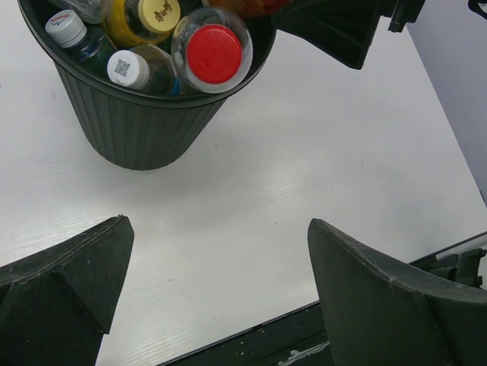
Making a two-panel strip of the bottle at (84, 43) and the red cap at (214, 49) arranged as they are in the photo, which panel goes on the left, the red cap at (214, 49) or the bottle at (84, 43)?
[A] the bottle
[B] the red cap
A

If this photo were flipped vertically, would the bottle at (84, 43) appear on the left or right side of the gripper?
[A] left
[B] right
A

